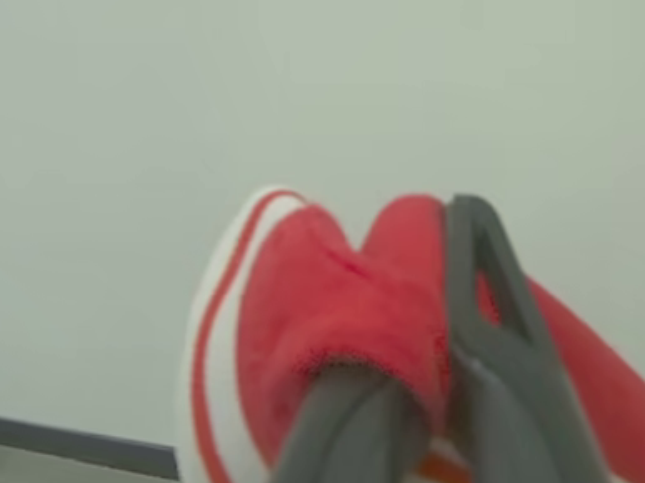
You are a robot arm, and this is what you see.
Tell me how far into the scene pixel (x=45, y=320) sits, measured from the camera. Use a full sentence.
The depth of pixel (x=45, y=320) is 919mm.
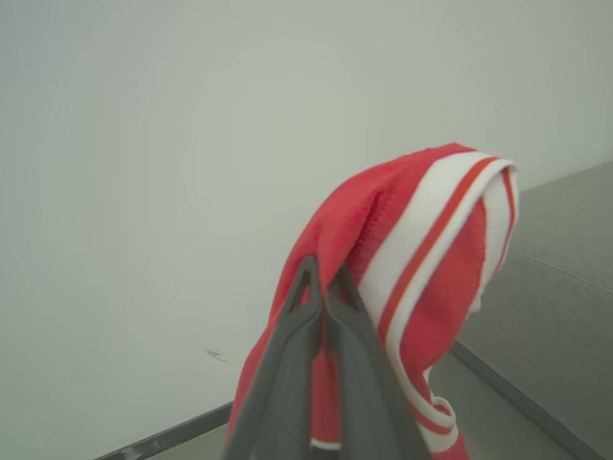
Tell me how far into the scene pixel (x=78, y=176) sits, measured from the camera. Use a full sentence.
The depth of pixel (x=78, y=176) is 404mm.
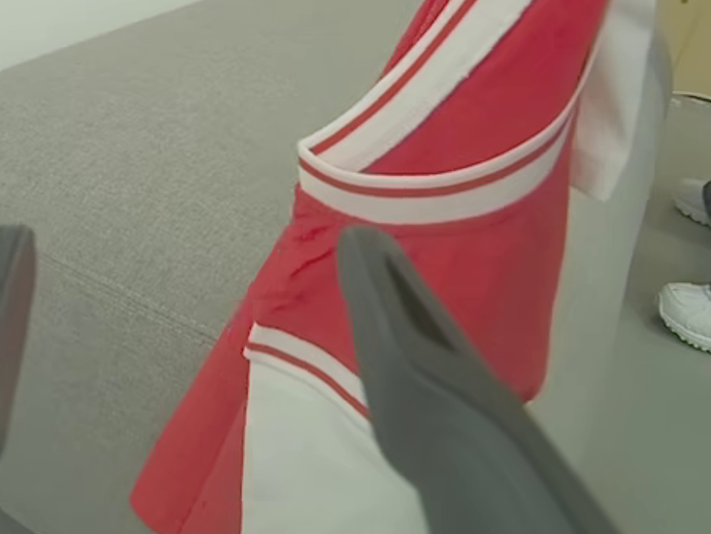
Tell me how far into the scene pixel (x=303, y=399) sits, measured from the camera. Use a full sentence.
The depth of pixel (x=303, y=399) is 303mm.
